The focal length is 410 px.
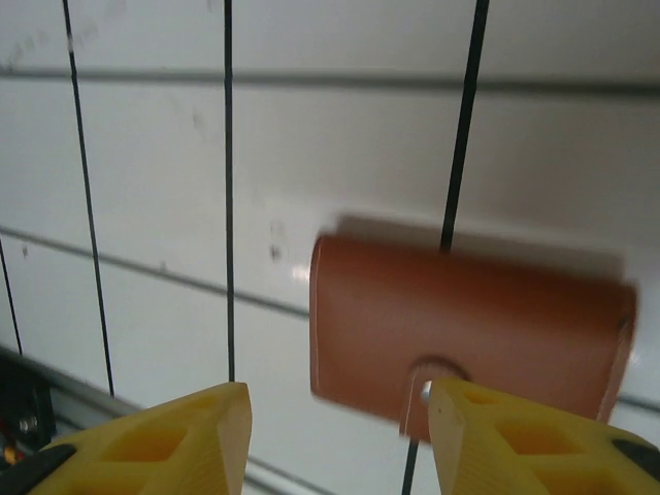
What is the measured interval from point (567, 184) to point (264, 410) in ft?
0.573

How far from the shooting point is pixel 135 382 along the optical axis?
257mm

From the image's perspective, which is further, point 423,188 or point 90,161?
point 90,161

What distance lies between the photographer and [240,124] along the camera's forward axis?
176mm

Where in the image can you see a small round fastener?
[427, 390]

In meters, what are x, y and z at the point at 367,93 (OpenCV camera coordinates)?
(0.014, -0.059, 0.150)

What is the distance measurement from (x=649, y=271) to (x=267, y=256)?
0.470ft

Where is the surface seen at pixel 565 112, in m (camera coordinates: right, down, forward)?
(0.074, -0.043, 0.126)

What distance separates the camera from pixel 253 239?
18.9 centimetres

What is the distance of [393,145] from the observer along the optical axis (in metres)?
0.151

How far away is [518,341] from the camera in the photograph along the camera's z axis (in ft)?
0.443

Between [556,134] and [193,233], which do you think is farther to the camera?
[193,233]

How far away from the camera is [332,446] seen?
20.0 centimetres

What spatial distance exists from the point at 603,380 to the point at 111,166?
0.781ft

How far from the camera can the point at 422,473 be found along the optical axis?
0.594 feet

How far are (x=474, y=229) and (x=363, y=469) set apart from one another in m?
0.129

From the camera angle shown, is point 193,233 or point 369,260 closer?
point 369,260

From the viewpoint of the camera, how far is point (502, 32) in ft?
0.419
